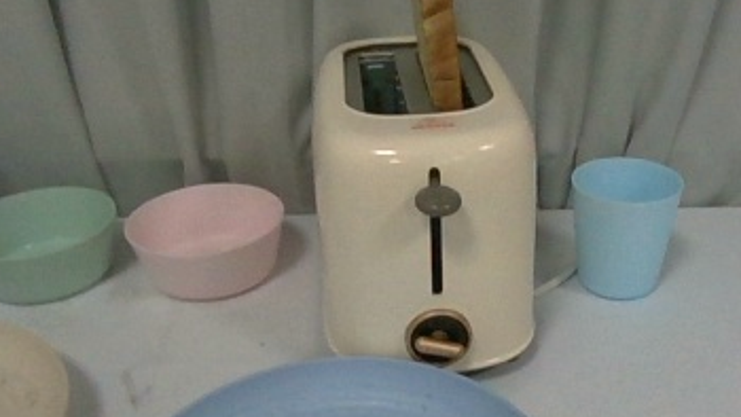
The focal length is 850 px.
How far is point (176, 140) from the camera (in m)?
0.686
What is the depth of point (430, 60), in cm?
51.6
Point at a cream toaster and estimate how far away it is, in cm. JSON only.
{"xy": [428, 193], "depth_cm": 44.5}
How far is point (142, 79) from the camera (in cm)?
65.5
